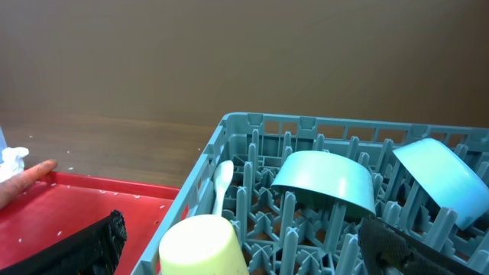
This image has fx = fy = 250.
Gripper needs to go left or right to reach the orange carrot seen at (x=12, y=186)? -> left
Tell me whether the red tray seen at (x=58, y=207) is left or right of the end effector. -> left
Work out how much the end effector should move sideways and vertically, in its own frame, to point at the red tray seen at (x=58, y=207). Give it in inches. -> 10.8 left, then 6.9 down
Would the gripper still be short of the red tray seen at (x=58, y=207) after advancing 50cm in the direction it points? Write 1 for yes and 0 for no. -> 0
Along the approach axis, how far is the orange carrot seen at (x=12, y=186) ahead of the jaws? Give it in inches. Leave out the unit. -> 8.9
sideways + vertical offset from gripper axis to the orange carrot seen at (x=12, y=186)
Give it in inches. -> 13.5 left, then 5.8 down
